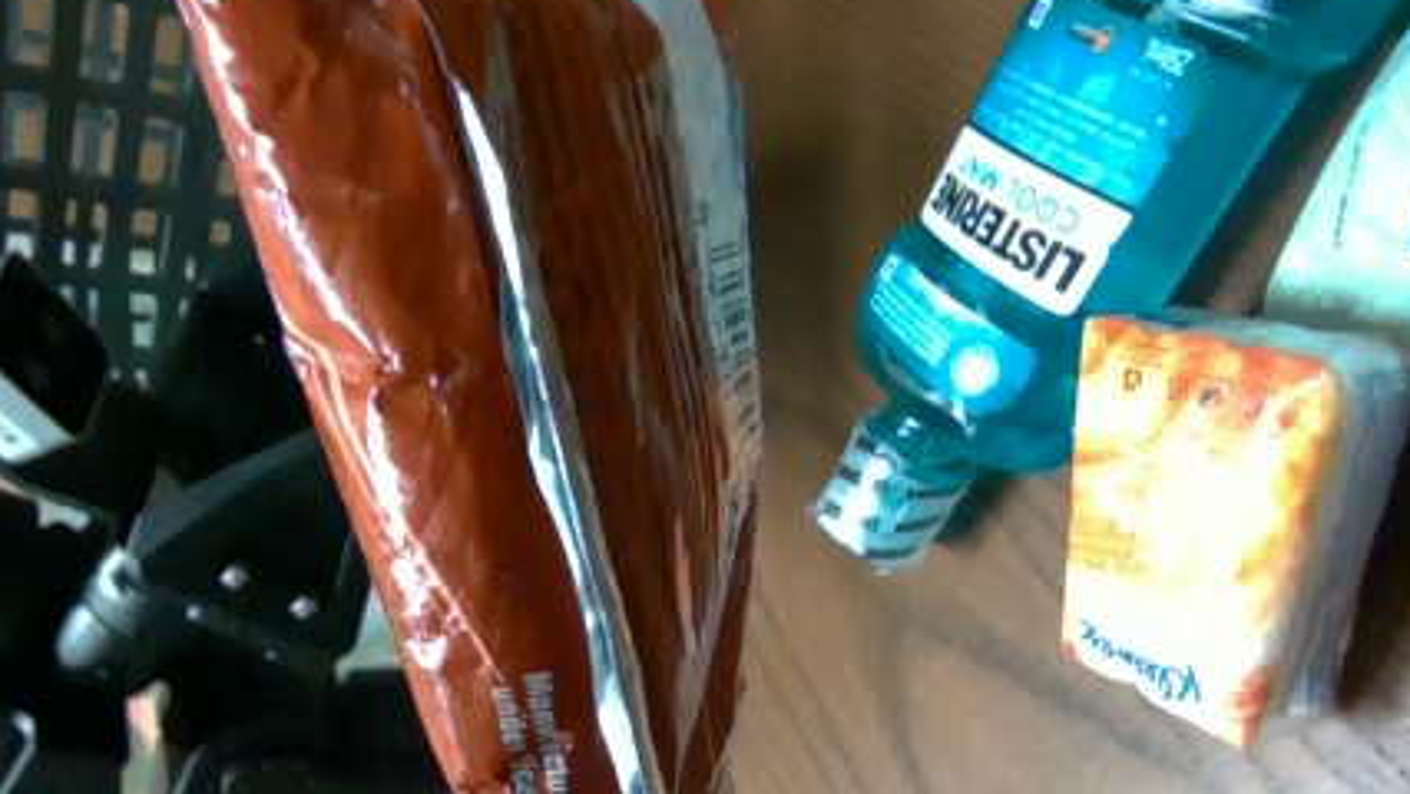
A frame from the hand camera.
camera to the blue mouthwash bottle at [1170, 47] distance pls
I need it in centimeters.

20.5 centimeters.

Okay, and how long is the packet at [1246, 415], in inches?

2.9 inches.

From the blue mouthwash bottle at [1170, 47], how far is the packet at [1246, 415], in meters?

0.078 meters.

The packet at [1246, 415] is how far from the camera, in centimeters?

17.9 centimeters.

